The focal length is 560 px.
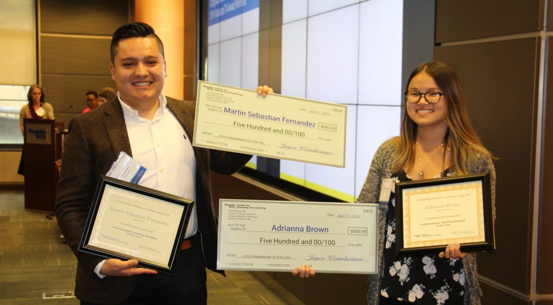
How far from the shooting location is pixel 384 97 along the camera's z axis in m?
3.35

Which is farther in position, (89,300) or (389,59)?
(389,59)

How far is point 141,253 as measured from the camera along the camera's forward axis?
1.79 meters

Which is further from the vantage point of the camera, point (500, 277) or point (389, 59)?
point (389, 59)

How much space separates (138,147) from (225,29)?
4995mm

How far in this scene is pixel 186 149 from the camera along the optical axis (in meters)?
1.96

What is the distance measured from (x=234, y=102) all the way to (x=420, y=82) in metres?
0.65

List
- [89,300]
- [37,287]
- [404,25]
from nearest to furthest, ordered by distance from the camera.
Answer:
[89,300] < [404,25] < [37,287]

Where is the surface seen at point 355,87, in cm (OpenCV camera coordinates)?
(52, -44, 372)

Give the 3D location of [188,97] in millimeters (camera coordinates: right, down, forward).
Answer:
(-1240, -771, 7852)

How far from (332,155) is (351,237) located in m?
0.30

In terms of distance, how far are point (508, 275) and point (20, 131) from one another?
9.51 metres

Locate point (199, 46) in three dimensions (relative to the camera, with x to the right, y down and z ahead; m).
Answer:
(-1.06, -1.45, 7.70)

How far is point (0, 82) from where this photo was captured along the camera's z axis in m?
9.91

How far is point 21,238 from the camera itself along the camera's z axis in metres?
6.33

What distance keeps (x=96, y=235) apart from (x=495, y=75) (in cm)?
167

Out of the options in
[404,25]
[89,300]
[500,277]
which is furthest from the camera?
[404,25]

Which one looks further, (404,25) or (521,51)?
(404,25)

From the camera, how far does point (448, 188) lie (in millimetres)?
1826

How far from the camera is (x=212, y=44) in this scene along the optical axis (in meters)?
7.29

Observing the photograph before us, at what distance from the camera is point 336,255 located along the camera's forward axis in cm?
200

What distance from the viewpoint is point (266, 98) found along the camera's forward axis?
1.99 metres

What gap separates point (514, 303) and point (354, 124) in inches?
68.3
